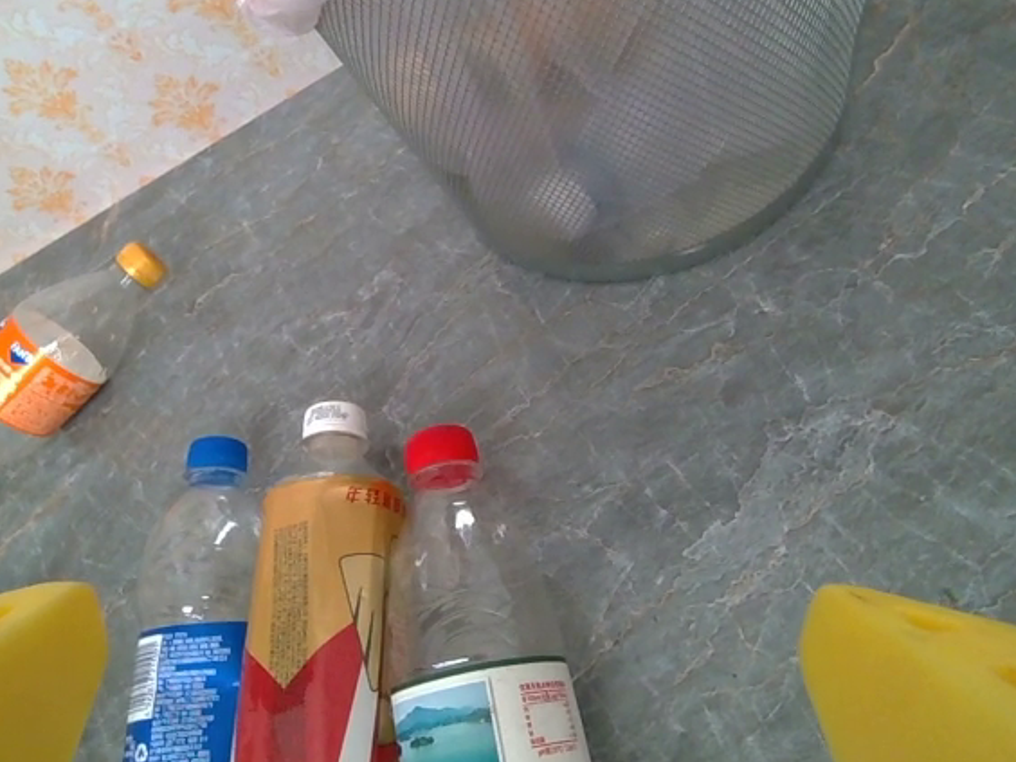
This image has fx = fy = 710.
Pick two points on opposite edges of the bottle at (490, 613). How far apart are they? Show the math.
True span: about 6.1 cm
Edges: (391, 637), (547, 600)
Span in the image = sqrt((547 - 391)^2 + (637 - 600)^2) = 160 px
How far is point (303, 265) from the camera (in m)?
0.449
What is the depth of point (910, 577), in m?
0.248
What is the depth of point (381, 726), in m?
0.250
